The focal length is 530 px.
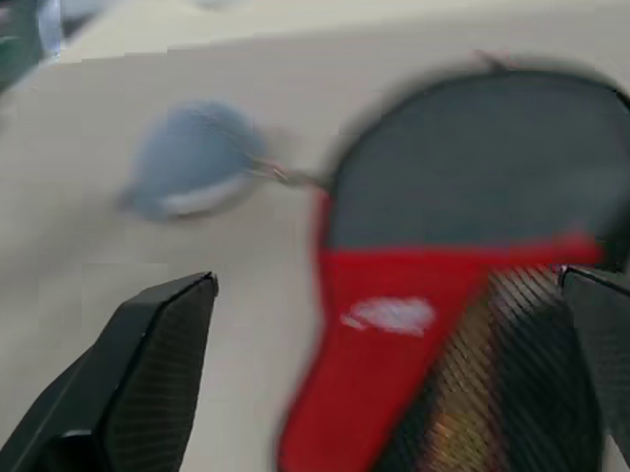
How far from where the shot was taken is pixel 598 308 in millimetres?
90

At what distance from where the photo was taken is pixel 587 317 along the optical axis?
0.094 m

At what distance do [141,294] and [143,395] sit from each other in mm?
21

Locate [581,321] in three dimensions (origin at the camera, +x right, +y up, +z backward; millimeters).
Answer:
(50, -16, -97)

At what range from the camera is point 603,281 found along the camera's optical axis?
0.089 m

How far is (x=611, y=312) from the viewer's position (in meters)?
0.085

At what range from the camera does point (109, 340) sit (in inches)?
2.86

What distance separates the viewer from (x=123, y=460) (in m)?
0.064

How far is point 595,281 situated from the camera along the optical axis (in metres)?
0.091

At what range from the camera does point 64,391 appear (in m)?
0.065

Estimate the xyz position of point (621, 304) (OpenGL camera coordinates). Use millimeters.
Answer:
(49, -11, -82)

